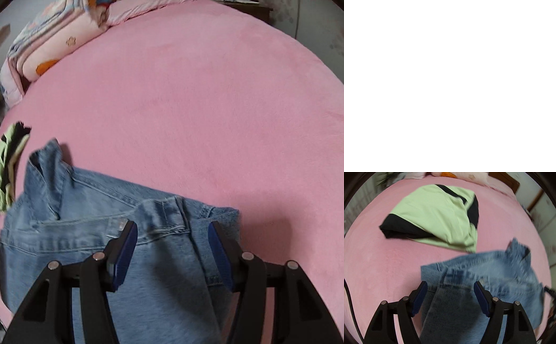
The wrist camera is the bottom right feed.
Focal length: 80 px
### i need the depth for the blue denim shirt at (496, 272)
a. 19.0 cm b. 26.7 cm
a.

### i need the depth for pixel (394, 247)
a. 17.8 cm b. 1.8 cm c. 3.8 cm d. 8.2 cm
a.

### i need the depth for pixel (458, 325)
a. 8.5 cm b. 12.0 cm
b.

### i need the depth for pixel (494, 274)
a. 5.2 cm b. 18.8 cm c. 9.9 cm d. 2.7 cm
b.

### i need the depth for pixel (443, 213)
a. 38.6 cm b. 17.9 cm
b.

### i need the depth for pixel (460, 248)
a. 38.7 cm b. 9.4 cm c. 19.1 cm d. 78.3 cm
c.

